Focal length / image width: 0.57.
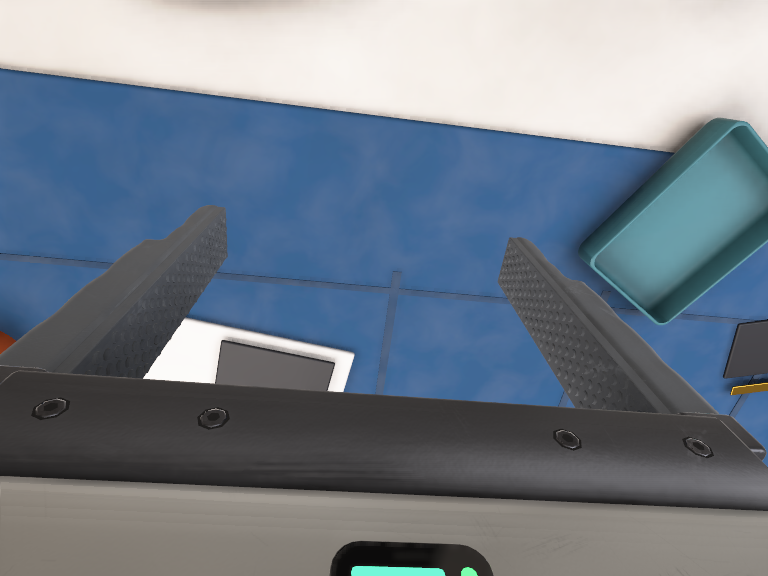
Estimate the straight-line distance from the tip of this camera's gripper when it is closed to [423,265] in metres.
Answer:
0.201

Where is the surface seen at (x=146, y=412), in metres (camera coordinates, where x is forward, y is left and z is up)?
(0.069, 0.037, -0.019)

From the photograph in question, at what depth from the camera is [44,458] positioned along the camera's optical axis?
6.0 centimetres

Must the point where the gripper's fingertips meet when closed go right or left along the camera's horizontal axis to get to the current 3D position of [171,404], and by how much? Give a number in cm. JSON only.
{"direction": "left", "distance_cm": 2.7}

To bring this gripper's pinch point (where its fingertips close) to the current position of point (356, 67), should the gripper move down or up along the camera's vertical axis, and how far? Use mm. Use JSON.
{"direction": "up", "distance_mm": 147}

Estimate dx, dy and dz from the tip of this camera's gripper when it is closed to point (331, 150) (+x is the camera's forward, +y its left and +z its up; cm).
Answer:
(14.7, 3.5, 9.1)

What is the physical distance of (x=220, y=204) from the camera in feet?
1.215

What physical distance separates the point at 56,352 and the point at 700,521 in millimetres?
120

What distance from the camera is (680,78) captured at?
0.348 meters

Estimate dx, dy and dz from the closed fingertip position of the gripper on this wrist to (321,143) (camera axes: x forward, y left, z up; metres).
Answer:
(0.145, 0.043, 0.095)

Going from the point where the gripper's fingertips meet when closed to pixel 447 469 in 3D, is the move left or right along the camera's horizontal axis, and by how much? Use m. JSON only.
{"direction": "right", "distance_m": 0.017}

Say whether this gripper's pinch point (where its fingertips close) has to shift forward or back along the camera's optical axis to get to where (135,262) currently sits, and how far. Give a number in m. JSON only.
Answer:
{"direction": "back", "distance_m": 0.071}

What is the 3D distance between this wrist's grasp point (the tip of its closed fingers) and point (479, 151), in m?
0.197

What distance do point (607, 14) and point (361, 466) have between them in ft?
1.262

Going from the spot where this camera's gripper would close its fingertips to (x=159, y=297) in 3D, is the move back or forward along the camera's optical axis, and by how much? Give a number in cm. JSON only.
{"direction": "back", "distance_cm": 7.5}

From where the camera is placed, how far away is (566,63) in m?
0.340

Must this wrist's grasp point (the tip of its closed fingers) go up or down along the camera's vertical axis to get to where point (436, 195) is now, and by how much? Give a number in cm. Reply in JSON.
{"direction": "up", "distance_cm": 5.9}

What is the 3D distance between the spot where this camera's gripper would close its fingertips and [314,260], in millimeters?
198

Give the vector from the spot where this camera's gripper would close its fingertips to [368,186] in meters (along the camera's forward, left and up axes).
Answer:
(0.162, 0.006, 0.065)

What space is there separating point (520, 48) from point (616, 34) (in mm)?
72
